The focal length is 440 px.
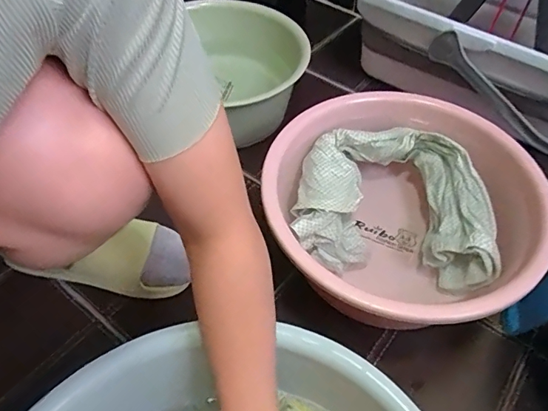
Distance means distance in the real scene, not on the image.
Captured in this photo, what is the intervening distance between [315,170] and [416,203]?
0.15 metres

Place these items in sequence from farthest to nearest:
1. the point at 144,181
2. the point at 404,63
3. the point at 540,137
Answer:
the point at 404,63, the point at 540,137, the point at 144,181

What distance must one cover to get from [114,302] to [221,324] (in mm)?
288

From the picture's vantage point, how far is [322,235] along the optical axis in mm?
517

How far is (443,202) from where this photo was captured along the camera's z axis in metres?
0.56

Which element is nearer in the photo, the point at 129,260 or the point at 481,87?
the point at 129,260

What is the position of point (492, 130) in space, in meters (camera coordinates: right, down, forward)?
(0.301, -0.103, 0.583)

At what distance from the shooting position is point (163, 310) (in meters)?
0.59

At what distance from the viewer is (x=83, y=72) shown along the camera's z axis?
22.7cm

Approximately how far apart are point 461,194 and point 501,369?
236mm

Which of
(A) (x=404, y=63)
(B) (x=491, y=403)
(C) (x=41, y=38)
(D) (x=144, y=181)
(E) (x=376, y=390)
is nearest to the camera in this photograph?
(C) (x=41, y=38)

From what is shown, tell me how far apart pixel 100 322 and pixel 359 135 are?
423 millimetres

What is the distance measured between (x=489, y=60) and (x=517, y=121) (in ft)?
0.35

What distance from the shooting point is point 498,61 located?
65.1 cm

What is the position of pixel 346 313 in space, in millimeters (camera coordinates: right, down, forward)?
(94, 140, 558)

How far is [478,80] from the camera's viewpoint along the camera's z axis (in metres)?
0.69

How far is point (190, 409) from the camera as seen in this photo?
45.3 cm

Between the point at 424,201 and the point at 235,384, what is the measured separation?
0.35 metres

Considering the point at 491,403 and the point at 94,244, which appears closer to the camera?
the point at 94,244

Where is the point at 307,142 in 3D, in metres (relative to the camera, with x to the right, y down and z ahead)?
(0.047, -0.088, 0.602)

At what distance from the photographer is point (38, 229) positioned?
0.872 feet

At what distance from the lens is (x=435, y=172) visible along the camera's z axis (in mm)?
576

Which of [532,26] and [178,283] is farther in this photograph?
[532,26]
